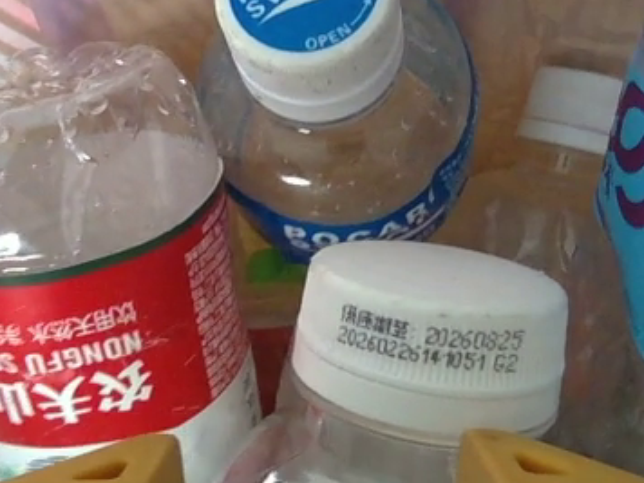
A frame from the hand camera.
(1) If the red label at (78,340) rolls and bumps the white cap at (431,337), does the white cap at (431,337) get pushed right or left as the camera sees it?
Solution: Right.
(2) If a robot asked for the rightmost of the white cap at (431,337) and the red label at (78,340) picked the white cap at (431,337), did it make a mistake?
Solution: No.
